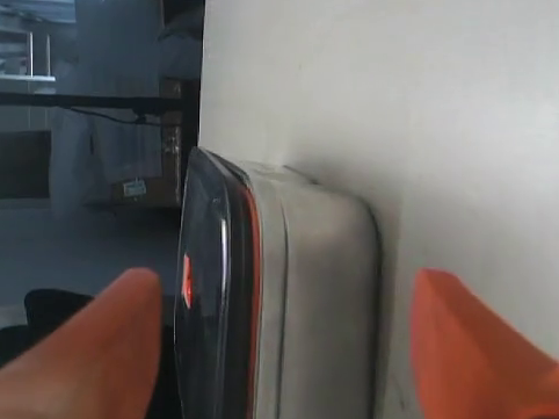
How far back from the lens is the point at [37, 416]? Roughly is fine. 7 centimetres.
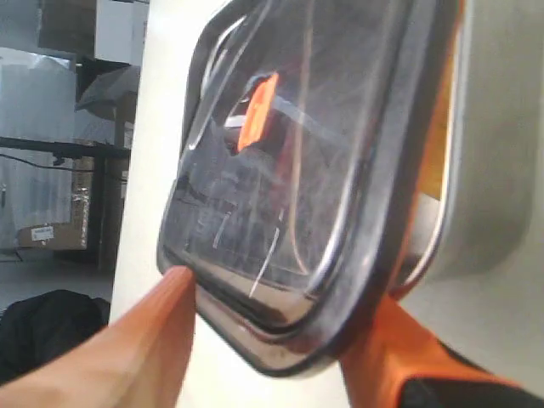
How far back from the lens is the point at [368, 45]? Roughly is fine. 11 centimetres.
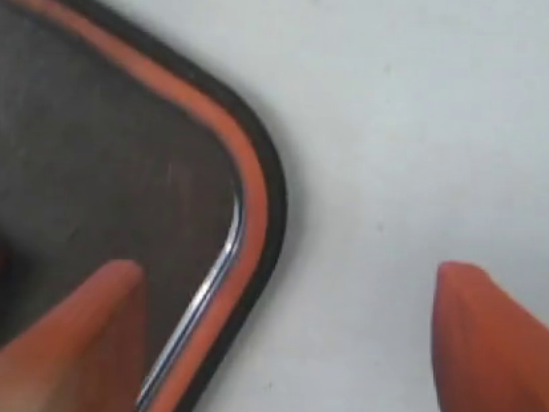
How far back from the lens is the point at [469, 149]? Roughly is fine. 19 centimetres.
